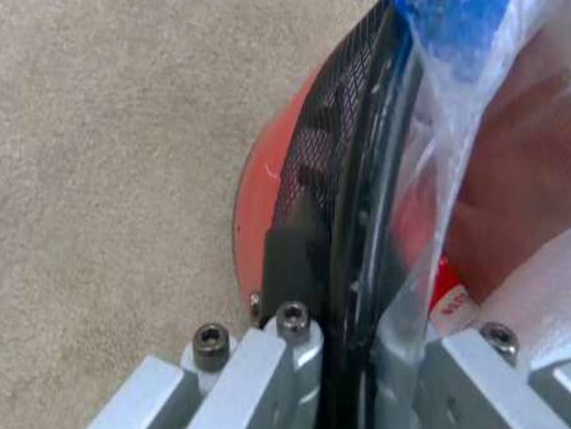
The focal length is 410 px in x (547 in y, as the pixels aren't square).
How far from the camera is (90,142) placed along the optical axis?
36.3 cm

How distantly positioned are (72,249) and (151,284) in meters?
0.068

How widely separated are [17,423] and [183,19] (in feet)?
0.983

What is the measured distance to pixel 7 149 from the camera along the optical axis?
1.130 ft

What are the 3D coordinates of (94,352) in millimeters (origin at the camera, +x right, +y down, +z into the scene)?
(-158, 86, 339)

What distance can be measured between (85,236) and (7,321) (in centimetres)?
7.6

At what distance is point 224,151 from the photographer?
395 mm

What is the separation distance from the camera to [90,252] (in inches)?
13.75

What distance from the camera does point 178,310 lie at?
36.2 centimetres

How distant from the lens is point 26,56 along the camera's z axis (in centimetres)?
36.1

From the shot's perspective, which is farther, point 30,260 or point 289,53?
point 289,53

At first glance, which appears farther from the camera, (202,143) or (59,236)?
(202,143)

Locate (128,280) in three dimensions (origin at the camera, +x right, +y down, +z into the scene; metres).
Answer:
(-0.135, 0.043, 0.354)

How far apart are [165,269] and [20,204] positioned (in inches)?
4.89

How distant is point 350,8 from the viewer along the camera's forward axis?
0.463 metres

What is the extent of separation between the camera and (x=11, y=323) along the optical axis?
32.6 centimetres

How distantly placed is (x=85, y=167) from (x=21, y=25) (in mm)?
112

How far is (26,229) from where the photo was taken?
339 millimetres

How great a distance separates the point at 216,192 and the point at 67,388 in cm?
17.3

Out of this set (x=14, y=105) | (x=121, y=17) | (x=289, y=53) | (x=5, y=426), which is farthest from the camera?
(x=289, y=53)

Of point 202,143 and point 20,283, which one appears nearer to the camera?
point 20,283

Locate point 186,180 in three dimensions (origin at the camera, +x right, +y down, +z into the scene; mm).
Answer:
(-91, -24, 381)

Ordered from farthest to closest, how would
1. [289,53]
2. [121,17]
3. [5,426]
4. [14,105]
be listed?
[289,53] > [121,17] > [14,105] > [5,426]
